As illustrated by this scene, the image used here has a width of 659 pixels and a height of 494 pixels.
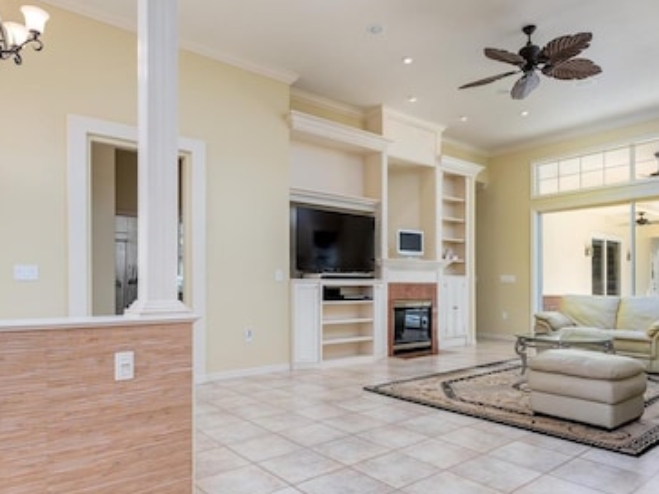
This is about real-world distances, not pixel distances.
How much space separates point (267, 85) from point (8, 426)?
4.56 m

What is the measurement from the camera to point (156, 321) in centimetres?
198

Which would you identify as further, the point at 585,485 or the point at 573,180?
the point at 573,180

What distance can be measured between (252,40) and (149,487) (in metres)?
4.22

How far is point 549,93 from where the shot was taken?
6.05 m

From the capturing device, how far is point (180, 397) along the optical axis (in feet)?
6.66

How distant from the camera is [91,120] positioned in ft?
13.6

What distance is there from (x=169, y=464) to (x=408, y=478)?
49.7 inches

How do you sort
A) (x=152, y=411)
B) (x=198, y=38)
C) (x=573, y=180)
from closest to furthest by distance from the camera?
1. (x=152, y=411)
2. (x=198, y=38)
3. (x=573, y=180)

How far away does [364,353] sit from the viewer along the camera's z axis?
20.5ft

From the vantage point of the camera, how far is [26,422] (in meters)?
1.68

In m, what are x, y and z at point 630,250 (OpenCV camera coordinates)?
(4.64, 0.09, 7.05)

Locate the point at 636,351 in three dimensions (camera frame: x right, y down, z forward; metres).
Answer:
(3.53, 1.23, 5.17)

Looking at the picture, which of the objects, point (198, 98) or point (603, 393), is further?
point (198, 98)

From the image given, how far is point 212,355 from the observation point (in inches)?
187

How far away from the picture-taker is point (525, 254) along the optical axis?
8.11 m

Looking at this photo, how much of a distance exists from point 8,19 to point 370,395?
445cm

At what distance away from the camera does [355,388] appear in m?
4.51

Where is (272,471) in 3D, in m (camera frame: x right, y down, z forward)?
(-0.32, 1.28, 2.50)

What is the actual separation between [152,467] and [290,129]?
14.5 feet

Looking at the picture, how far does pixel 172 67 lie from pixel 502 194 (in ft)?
24.8

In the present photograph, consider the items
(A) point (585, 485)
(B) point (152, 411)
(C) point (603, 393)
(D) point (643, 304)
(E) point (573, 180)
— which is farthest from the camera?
(E) point (573, 180)

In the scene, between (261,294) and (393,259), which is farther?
(393,259)
